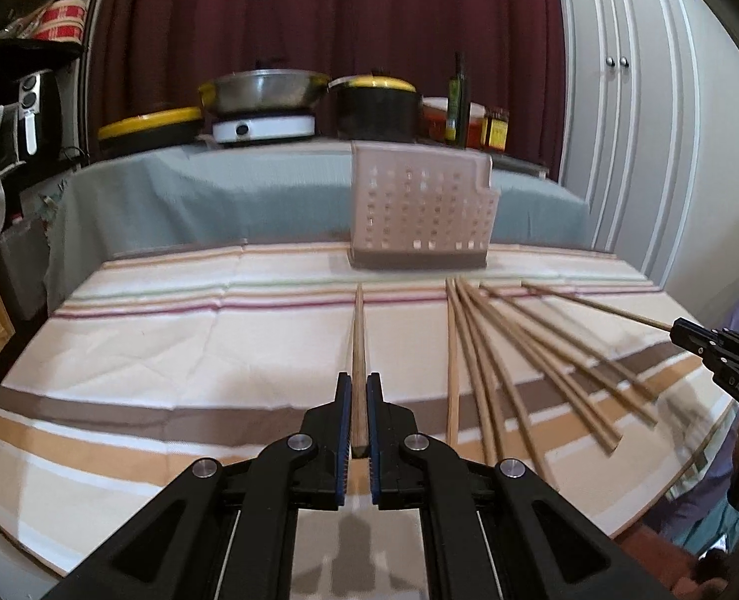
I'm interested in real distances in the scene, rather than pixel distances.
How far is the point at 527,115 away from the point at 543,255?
757 mm

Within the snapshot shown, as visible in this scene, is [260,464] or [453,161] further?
[453,161]

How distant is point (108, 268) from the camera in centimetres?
34.6

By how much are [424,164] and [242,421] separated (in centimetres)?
29.6

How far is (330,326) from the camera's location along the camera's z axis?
0.267 m

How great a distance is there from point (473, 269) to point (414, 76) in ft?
2.912

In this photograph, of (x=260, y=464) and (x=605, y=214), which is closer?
(x=260, y=464)

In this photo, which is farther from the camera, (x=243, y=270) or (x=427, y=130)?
(x=427, y=130)

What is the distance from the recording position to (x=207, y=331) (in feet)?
0.806

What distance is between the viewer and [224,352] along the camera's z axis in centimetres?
22.5

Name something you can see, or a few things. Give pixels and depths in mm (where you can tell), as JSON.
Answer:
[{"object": "wooden chopstick", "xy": [358, 334]}, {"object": "striped cloth", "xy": [184, 343], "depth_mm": 229}, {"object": "perforated pinkish utensil holder", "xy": [422, 210], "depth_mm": 339}, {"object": "grey-covered table", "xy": [260, 184], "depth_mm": 505}, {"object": "hot plate", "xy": [264, 125], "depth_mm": 542}]

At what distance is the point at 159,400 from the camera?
0.565 feet

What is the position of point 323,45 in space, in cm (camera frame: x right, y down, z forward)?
(-15.0, -89.5, 78.8)

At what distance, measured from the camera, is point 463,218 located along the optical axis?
35.2 cm

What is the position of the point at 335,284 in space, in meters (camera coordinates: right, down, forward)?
(-0.037, -0.017, 0.332)

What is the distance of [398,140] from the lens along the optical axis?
0.666 meters

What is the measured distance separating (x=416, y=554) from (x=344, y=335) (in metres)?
0.180

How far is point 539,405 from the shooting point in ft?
0.635
